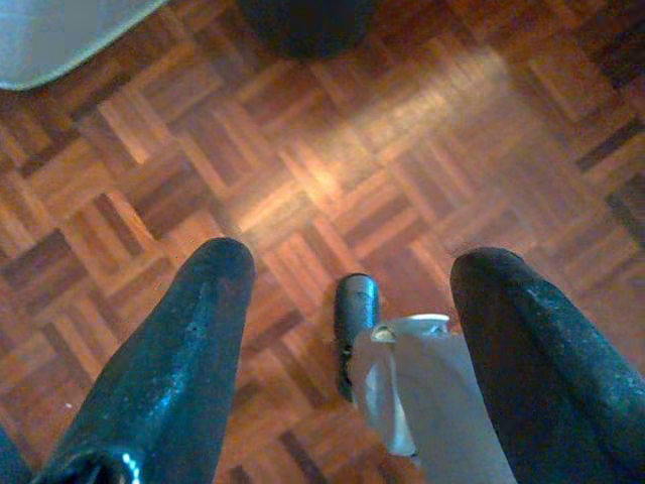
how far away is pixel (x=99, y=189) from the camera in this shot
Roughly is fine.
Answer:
0.68 metres
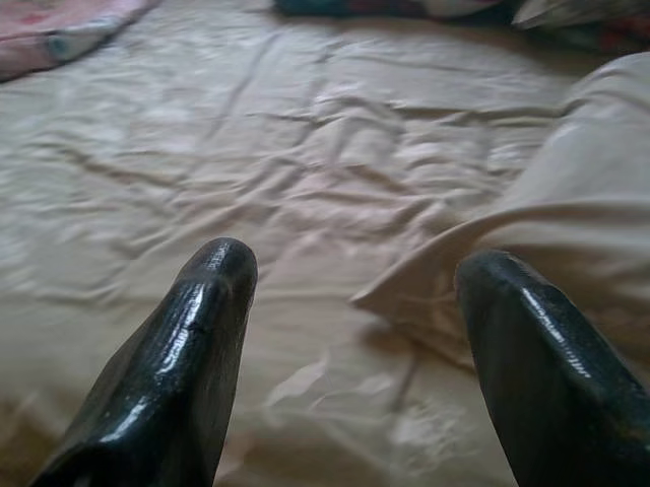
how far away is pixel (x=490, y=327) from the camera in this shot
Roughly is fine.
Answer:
0.09 metres
